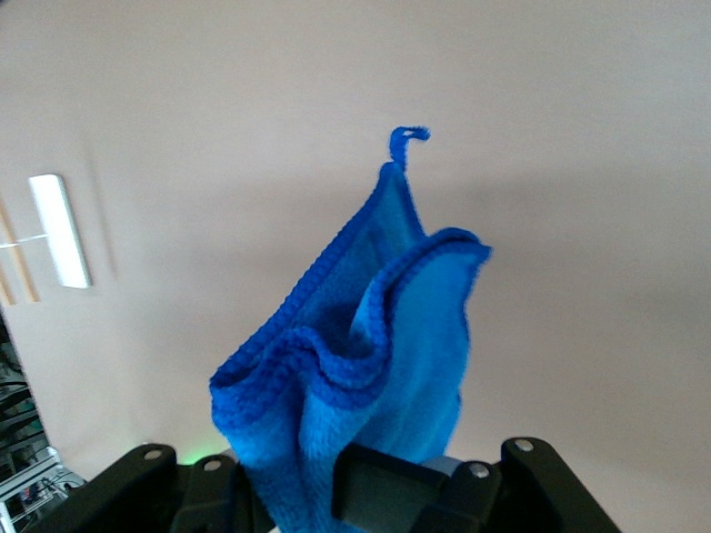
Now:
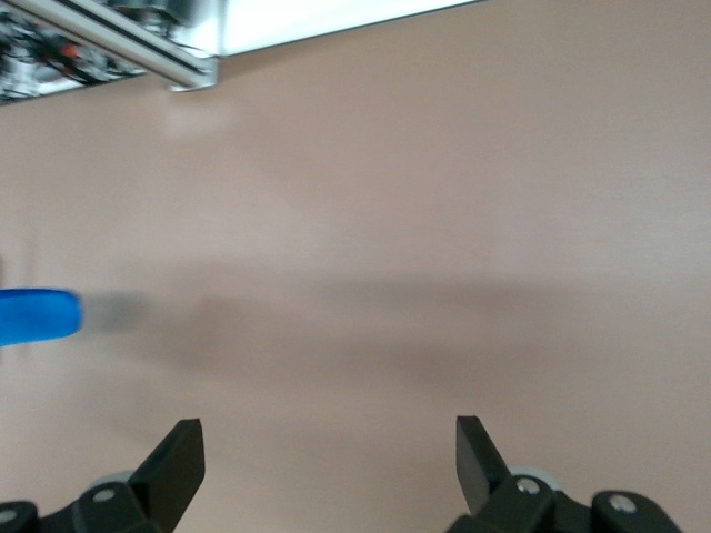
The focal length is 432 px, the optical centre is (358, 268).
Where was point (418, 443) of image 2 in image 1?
[611, 279]
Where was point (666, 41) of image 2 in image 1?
out of view
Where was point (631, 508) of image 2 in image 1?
on the gripper
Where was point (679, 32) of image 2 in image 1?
out of view
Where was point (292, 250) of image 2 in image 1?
[403, 67]
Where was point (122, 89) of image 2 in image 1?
out of view
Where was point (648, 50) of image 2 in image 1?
out of view
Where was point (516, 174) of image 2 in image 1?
out of view
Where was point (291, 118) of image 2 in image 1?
out of view
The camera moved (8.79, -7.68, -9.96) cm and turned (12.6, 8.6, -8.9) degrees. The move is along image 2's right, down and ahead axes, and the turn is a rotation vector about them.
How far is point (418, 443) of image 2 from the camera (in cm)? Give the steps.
Same point in image 1: (611, 279)
Lens distortion: small
Without the rotation = (611, 279) rotated by (-12.6, -8.6, 8.9) degrees = (526, 405)
Disparity in x = 526 - 418 = 108 px
Pixels from centre = 526 - 358 = 168 px
Depth = (focal length × move right - pixels from centre × move ahead) / disparity = (432 × 8.79 - 168 × (-9.96)) / 108 = (3797.28 - (-1673.28)) / 108 = 5470.56 / 108 = 50.7 cm
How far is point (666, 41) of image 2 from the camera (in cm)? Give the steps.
Same point in image 1: out of view, so can't triangulate
Estimated depth ≈ 38.9 cm
